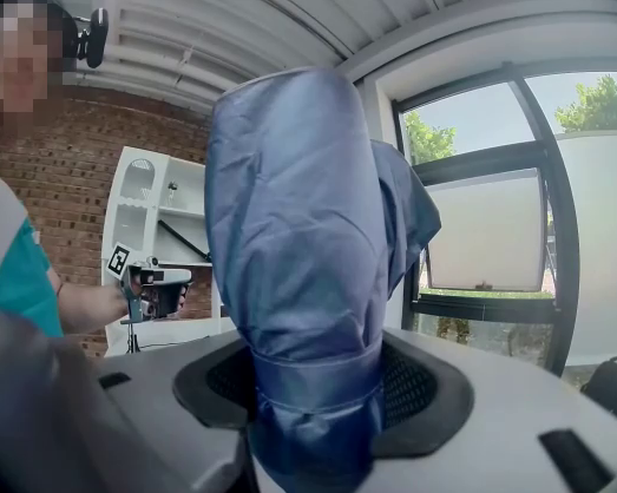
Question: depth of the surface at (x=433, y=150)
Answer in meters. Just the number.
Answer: 0.998

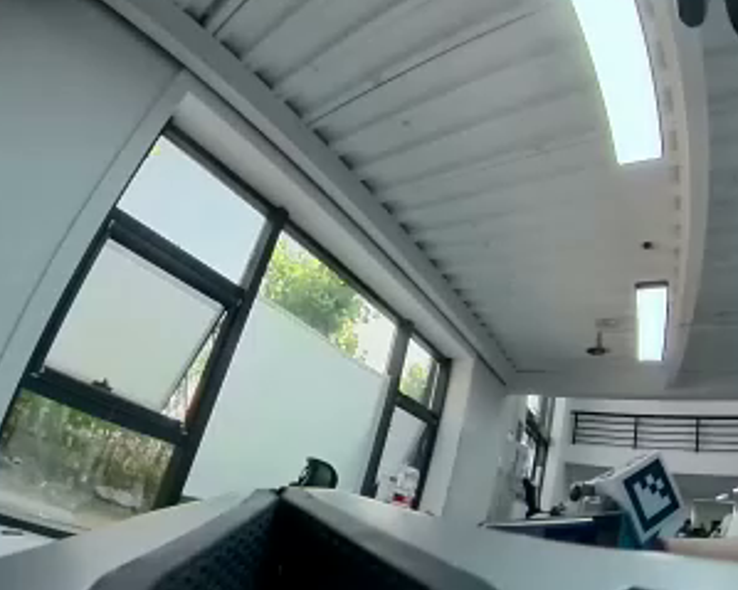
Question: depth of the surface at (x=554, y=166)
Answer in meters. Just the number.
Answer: 2.110

